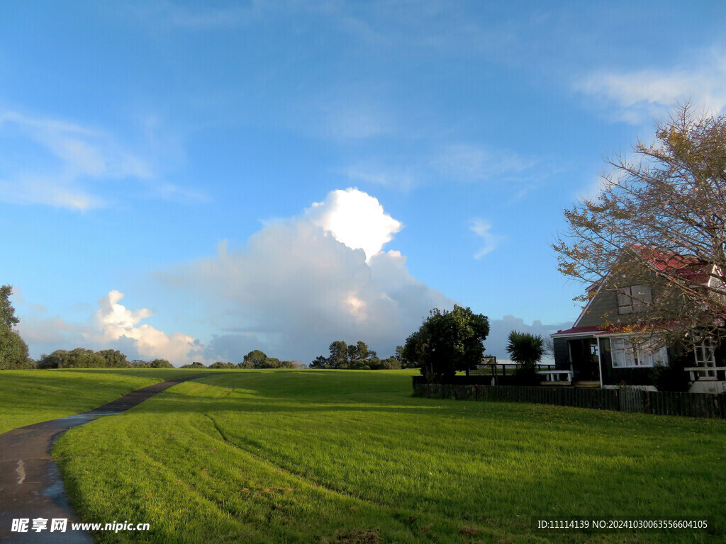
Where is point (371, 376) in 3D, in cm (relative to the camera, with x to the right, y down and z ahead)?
(100, 1279, 5622)

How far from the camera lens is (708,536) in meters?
6.30

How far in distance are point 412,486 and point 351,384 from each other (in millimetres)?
37844

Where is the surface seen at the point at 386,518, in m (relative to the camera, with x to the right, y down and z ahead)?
(0.36, 3.83, 7.14)

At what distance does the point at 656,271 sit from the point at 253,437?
612 inches

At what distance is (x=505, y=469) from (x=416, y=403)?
54.1 feet

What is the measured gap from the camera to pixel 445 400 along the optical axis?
92.9ft

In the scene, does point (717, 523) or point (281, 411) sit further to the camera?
point (281, 411)

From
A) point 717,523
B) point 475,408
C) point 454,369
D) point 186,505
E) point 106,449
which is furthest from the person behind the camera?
point 454,369

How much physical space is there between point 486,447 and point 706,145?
540 inches

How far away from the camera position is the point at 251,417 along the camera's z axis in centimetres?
2036

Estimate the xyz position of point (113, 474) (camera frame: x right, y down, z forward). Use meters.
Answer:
(-5.48, 4.46, 10.09)

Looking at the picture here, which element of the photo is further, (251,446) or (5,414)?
(5,414)

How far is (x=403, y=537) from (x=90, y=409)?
92.1 feet

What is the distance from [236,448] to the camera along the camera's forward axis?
42.9ft

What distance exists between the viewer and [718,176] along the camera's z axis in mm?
16516

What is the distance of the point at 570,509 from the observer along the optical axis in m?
7.41

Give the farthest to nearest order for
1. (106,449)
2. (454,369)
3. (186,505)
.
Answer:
(454,369) > (106,449) > (186,505)

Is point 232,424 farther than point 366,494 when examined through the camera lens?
Yes

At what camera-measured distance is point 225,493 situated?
8.54m

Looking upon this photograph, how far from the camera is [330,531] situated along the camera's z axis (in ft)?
21.6

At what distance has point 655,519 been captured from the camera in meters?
6.95

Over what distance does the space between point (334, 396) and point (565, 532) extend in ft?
94.5
